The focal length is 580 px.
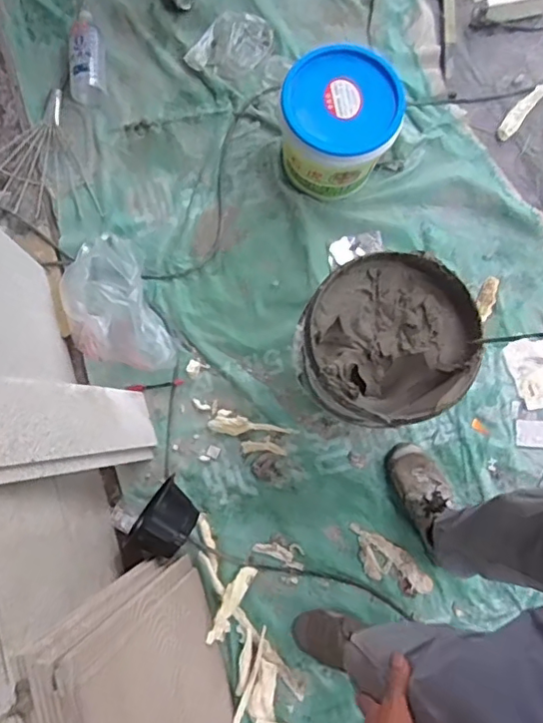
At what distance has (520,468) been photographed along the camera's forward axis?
139.2 centimetres

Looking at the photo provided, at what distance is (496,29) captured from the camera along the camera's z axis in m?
1.561

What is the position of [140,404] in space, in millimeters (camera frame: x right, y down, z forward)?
(-314, 102, 1367)

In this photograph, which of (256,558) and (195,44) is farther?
(195,44)

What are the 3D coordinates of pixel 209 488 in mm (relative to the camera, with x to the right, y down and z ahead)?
(-152, 304, 1393)

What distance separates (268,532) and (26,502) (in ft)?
2.163

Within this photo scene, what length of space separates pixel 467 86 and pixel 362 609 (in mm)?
1362

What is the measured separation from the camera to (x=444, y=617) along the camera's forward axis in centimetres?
134.9

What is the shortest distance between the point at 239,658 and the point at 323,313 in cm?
81.0

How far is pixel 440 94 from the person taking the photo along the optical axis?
153.6 centimetres

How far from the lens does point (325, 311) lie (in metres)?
1.117

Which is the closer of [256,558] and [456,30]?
[256,558]

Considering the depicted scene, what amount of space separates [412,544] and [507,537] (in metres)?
0.460

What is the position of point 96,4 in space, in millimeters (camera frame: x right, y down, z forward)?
(-465, -947, 1487)

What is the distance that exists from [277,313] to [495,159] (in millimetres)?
708

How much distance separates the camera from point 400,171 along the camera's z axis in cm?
150.9

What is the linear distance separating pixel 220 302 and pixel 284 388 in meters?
0.273

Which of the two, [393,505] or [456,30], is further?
[456,30]

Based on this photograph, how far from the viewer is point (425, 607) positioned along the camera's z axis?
1.353 metres

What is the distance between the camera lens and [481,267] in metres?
1.489

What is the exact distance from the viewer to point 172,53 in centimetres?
152.0
